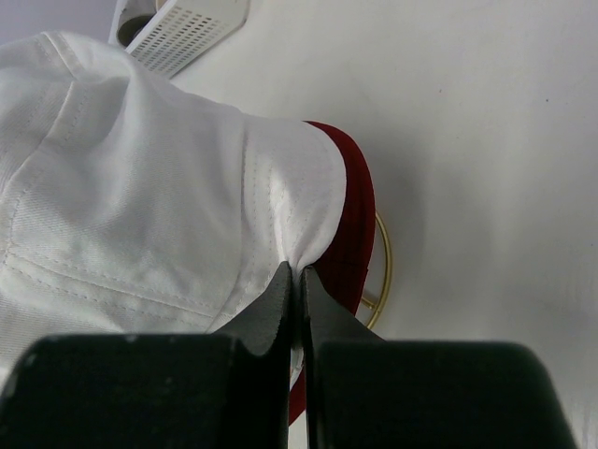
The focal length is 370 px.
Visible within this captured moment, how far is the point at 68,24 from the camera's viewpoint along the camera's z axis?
0.705m

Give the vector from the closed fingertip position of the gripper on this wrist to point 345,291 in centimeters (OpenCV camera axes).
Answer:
(2.1, 1.3, 2.0)

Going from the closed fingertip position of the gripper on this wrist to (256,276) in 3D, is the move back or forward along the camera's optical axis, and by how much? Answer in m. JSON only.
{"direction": "forward", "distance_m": 0.028}

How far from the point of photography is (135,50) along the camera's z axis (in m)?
0.530

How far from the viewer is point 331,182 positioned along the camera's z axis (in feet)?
0.525

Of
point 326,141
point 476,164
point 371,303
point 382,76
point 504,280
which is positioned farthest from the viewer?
point 382,76

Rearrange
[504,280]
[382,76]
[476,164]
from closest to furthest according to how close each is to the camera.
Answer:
[504,280]
[476,164]
[382,76]

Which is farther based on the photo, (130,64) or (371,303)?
(371,303)

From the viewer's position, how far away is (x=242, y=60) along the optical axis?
1.611ft

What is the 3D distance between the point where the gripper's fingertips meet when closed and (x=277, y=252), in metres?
0.019

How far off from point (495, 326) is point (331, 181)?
131 mm

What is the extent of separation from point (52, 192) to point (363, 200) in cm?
14.7

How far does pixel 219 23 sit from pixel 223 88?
8.3 cm

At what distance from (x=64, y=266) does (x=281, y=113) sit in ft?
0.951

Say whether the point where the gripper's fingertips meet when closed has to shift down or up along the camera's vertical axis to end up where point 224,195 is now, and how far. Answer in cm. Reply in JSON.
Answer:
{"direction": "up", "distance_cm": 3.3}

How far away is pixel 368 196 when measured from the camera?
0.185 m

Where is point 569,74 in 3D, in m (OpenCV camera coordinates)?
(0.148, -0.085, 0.201)

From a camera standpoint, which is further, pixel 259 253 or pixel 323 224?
pixel 259 253

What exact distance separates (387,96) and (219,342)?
0.295 metres

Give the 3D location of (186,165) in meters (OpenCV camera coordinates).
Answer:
(-0.060, -0.032, 0.186)

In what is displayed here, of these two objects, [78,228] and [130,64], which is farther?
[130,64]

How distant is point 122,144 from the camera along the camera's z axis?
0.601 feet

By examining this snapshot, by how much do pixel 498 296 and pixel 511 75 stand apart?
0.448ft

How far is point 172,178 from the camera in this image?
18.2 centimetres

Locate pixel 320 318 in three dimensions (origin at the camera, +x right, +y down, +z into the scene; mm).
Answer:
(4, 22, 89)

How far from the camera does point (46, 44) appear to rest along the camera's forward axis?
0.621 feet

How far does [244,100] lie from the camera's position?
46.7 centimetres
